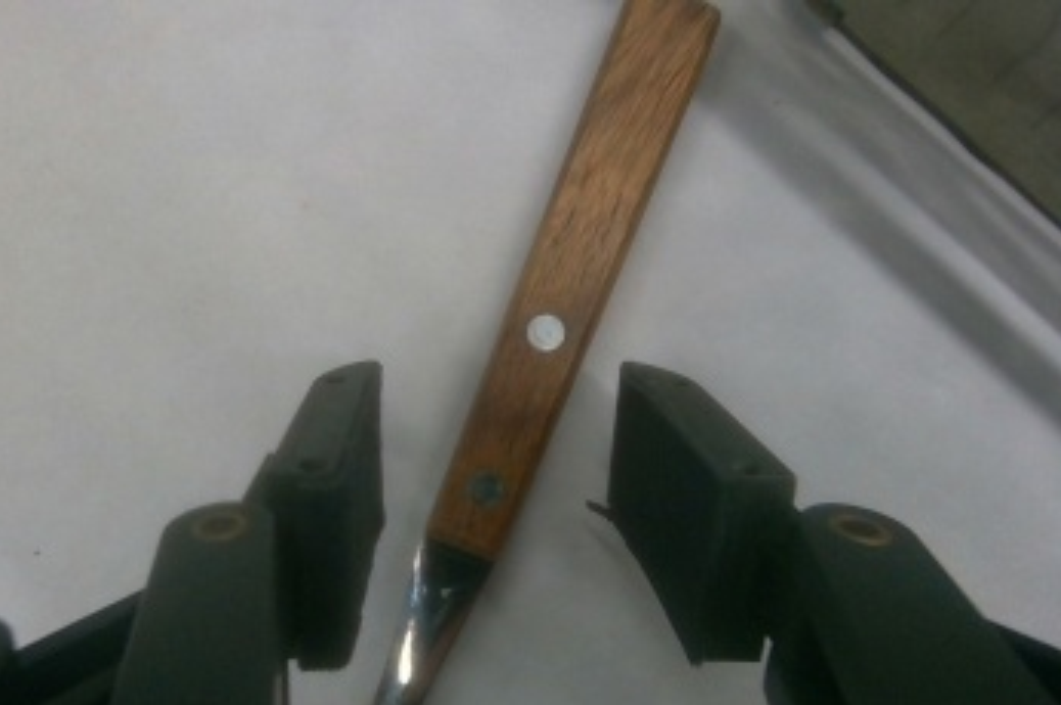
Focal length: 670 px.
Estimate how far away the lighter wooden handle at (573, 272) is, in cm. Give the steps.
Real size ≈ 1.4 cm
Opposite edges: (527, 255), (610, 287)
Size in the image = √((610 - 527)² + (287 - 255)²) = 89 px
Depth = focal length × real size / size in the image = 670 × 1.4 / 89 = 10.5 cm
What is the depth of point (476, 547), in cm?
10.6
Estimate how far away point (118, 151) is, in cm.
12.6
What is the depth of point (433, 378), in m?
0.121
